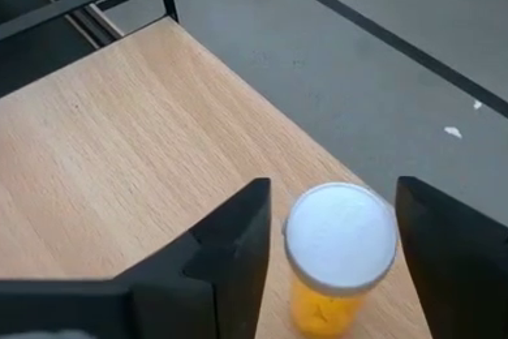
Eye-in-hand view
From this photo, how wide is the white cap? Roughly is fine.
1 inch
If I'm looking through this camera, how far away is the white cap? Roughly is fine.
4 inches
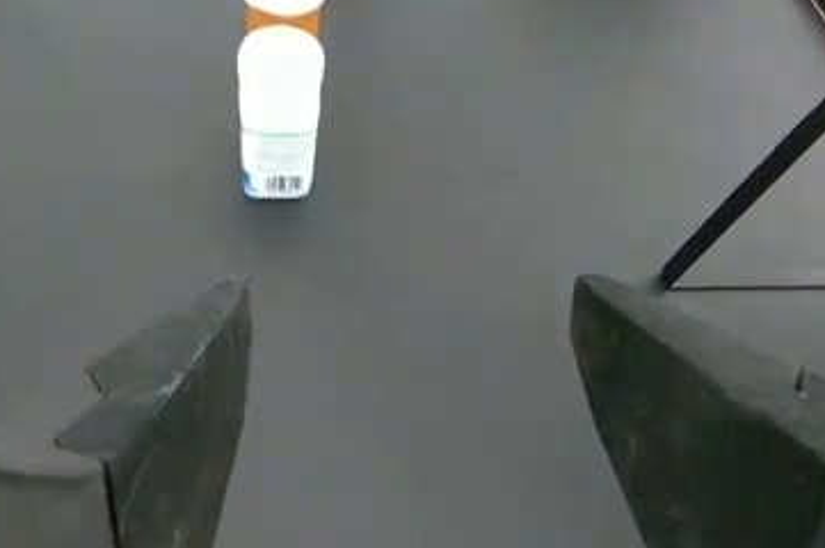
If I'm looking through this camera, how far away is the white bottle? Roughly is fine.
13 inches
